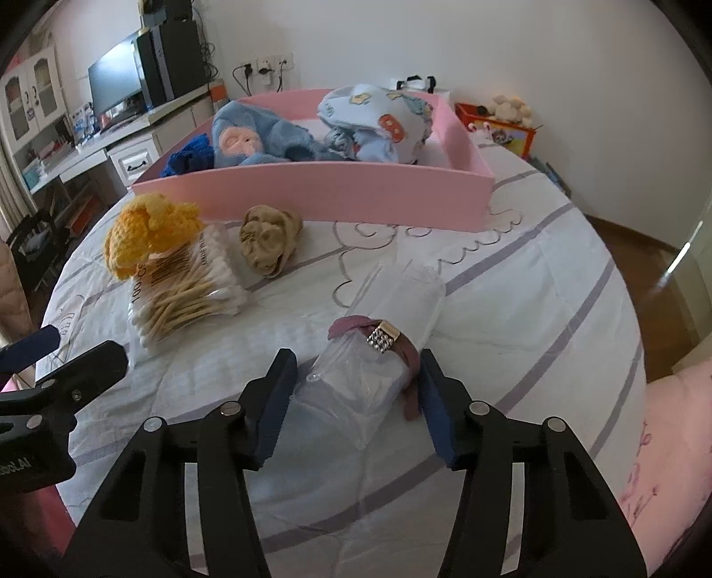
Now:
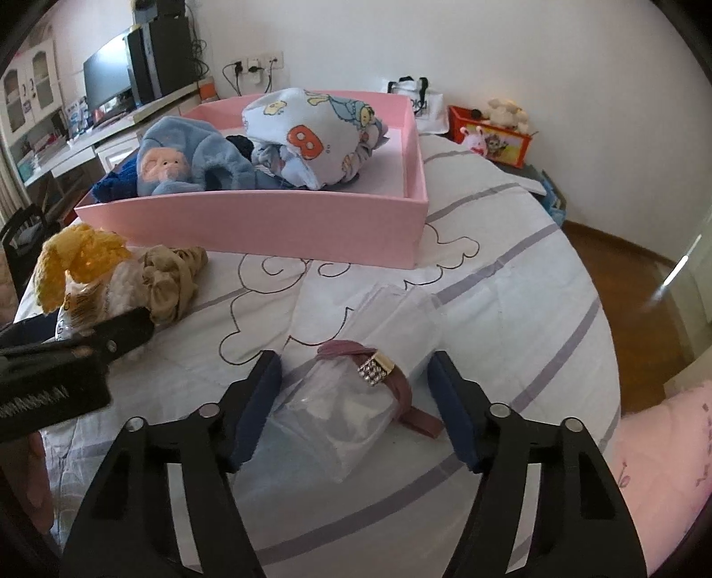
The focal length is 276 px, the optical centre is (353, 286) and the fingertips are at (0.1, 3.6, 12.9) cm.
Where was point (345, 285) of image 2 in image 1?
[433, 243]
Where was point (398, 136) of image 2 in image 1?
[435, 130]
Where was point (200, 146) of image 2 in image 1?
[275, 128]
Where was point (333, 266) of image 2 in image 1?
[418, 230]
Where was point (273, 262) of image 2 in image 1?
[365, 226]
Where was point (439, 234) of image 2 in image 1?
[490, 207]
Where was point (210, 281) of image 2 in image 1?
[309, 243]
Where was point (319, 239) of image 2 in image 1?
[405, 207]
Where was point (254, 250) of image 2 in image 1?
[344, 218]
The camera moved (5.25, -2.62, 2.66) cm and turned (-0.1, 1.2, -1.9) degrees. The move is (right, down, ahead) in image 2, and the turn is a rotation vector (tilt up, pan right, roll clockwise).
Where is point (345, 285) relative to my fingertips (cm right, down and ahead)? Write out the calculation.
In image 1: (433, 243)
Lens distortion: small
Corrected for the turn = (433, 243) rotated by (0.1, -1.2, 1.9) degrees = (428, 245)
Disparity in x = 428 - 345 = 83 px
Pixels from centre = 428 - 353 = 75 px
Depth = (focal length * move right - pixels from centre * move ahead) / disparity = (276 * 5.25 - 75 * 2.66) / 83 = (1449 - 199.5) / 83 = 1249.5 / 83 = 15.1 cm
Right of the camera = (x - centre x) * depth / focal length = (345 - 353) * 15.1 / 276 = -0.4 cm
Down from the camera = (y - centre y) * depth / focal length = (285 - 286) * 15.1 / 276 = -0.1 cm
From the fingertips = (right, down, depth) - fingertips = (-0.4, -0.1, 15.1) - (0.1, 3.6, 12.9) = (-0.5, -3.7, 2.2) cm
Between the fingers? no
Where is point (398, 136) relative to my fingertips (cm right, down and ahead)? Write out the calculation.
In image 1: (435, 130)
Lens distortion: too large to triangulate
Estimated depth ≈ 27.8 cm
Right of the camera ≈ 5.0 cm
Down from the camera ≈ -17.1 cm
From the fingertips = (right, down, depth) - fingertips = (5.0, -17.1, 27.8) - (0.1, 3.6, 12.9) = (4.9, -20.7, 14.9) cm
Between the fingers? no
